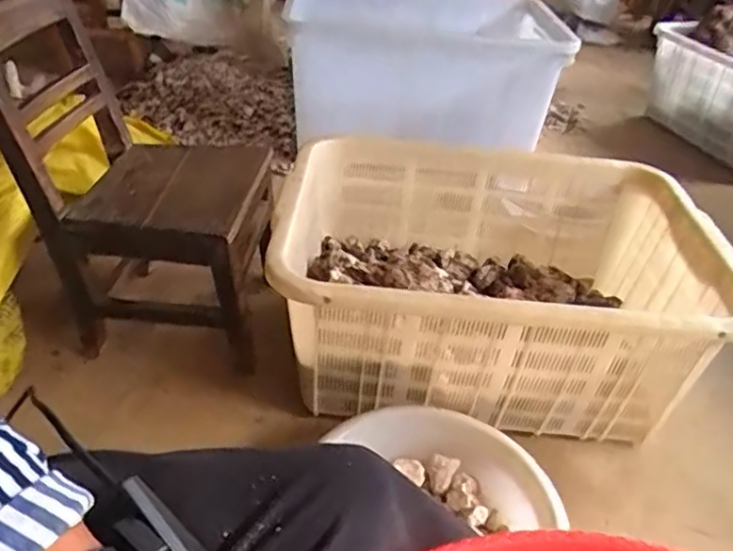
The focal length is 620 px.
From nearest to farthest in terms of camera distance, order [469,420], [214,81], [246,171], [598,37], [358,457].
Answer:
[358,457], [469,420], [246,171], [214,81], [598,37]

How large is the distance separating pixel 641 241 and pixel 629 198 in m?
0.076

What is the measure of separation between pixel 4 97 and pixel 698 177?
1552 mm

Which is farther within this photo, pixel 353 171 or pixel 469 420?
pixel 353 171

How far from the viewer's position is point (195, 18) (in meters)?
1.786

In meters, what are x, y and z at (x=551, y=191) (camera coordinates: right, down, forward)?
(0.328, -0.149, 1.094)

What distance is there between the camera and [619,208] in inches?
42.09

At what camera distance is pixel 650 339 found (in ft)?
2.472

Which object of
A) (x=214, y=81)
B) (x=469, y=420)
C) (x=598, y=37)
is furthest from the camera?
(x=598, y=37)

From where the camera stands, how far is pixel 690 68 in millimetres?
1697

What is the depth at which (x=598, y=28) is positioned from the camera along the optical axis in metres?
2.261

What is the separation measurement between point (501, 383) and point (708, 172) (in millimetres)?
1102

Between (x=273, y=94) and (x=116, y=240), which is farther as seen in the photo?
(x=273, y=94)

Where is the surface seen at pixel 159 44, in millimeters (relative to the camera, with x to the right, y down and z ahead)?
(-610, -680, 1821)

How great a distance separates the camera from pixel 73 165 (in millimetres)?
1143

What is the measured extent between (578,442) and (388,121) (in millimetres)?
975

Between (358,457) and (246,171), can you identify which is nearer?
(358,457)

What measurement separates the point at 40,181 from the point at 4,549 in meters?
0.681

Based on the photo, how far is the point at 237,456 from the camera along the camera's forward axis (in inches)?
16.08

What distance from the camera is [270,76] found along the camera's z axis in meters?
1.780

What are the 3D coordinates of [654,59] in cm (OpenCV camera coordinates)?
(92.3, -69.1, 197.0)

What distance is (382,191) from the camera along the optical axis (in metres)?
1.080

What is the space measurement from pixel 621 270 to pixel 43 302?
985mm
